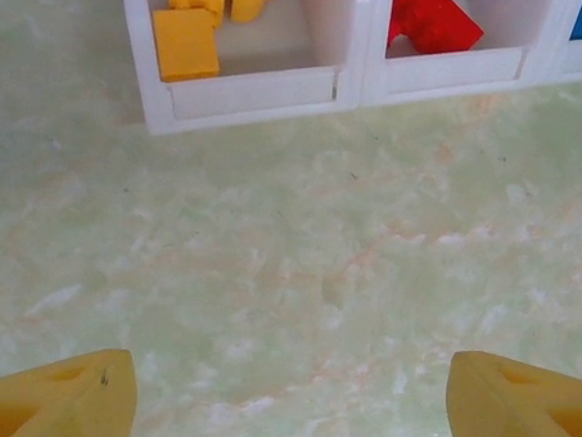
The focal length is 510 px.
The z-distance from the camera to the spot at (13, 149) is 27.9 centimeters.
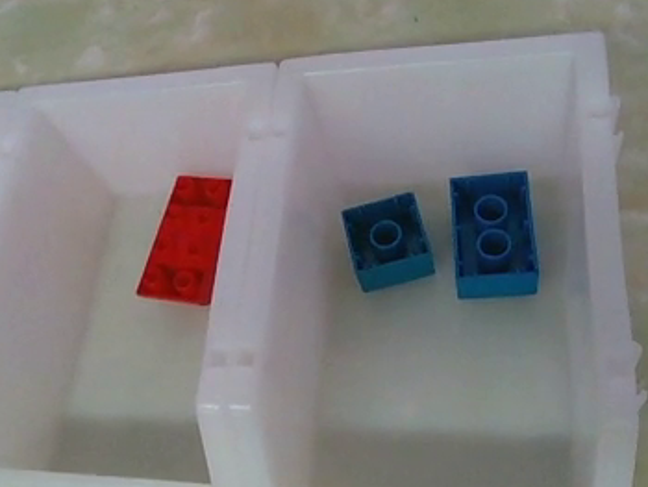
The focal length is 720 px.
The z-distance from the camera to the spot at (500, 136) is 29.9 centimeters.
